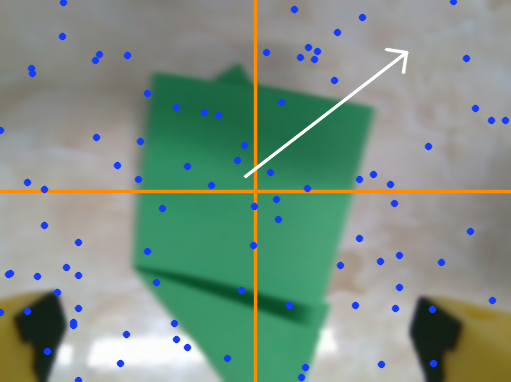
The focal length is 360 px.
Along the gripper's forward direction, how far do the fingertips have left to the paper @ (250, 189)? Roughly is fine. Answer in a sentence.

Along where the gripper points, the separation between its tips and the paper @ (250, 189) is 76 millimetres.

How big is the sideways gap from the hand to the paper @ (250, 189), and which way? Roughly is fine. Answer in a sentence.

To line the gripper up with the paper @ (250, 189), it needs to move 6 millimetres right.

